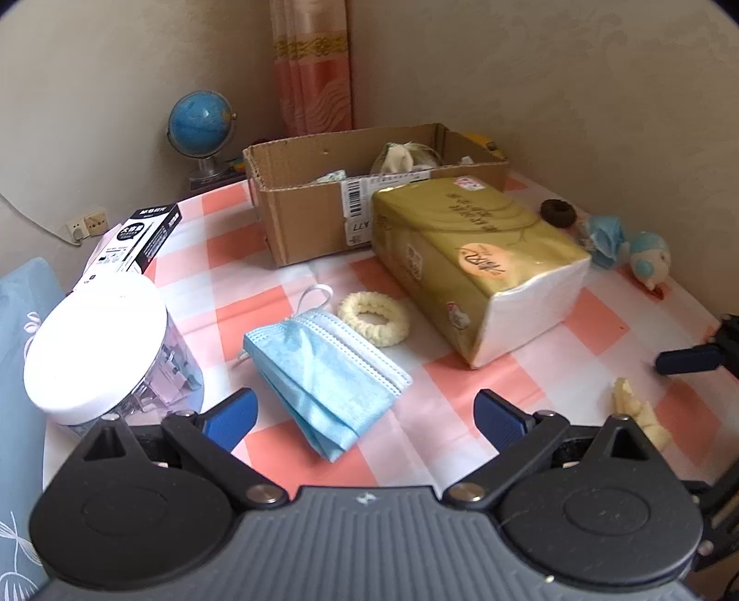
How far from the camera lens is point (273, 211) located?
232 mm

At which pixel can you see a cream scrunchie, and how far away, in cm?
[374, 319], 22.6 cm

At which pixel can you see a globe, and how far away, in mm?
(200,122), 792 mm

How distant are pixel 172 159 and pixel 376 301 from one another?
1136mm

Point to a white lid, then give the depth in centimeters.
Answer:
[97,355], 12.7 centimeters

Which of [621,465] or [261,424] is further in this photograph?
[261,424]

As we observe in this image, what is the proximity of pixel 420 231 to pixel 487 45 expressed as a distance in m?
0.404

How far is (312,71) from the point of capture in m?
0.667

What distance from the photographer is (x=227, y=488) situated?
6.0 cm

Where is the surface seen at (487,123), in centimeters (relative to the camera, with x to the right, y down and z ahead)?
(18.5, -28.5, 44.5)

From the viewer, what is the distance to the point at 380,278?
0.852 feet

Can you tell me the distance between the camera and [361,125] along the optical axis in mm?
798

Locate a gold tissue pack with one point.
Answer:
(475, 259)

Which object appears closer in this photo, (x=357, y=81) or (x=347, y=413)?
(x=347, y=413)

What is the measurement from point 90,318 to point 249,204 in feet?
0.836

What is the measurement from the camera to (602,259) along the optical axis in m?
0.262

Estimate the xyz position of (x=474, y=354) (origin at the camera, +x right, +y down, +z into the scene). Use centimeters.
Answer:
(6.1, 2.5, 18.5)

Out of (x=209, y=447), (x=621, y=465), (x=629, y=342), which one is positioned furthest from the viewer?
(x=629, y=342)

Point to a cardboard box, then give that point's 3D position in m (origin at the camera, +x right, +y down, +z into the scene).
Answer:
(304, 217), at (-0.045, -0.068, 0.245)

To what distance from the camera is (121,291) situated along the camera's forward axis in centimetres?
15.8

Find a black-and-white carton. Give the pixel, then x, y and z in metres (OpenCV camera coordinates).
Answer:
(138,241), at (-0.233, -0.071, 0.292)

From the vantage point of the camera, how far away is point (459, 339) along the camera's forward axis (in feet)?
0.636

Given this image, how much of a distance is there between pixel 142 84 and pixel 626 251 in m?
1.292
